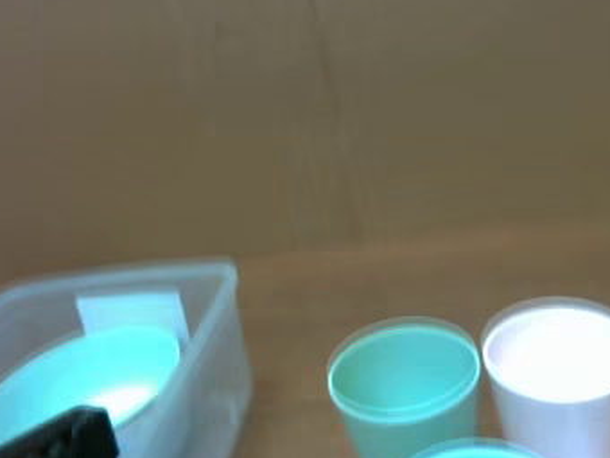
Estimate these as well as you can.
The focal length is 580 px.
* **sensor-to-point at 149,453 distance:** 272 millimeters
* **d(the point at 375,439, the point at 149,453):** 103 millimeters
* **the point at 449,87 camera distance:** 556 millimeters
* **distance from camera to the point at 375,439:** 275 millimeters
